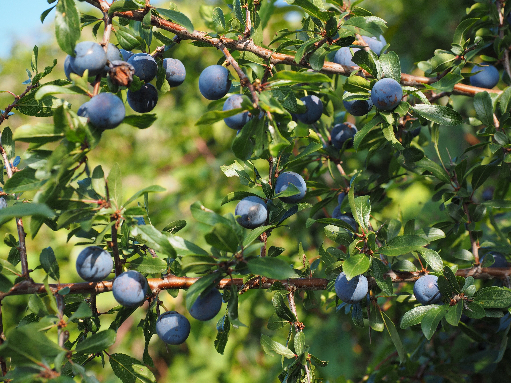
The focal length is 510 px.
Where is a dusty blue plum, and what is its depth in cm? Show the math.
Location: (106, 111)
Edge pixels: (87, 107), (125, 114)
Size in the image = sqrt((125 - 87)**2 + (114 - 107)**2) = 39 px
Physical size ~ 1.5 cm
Distance from the camera = focal length * physical size / size in the image = 510 * 1.5 / 39 = 19.6 cm
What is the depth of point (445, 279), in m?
0.22
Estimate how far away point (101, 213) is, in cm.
19.6
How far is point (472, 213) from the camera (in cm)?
27.3
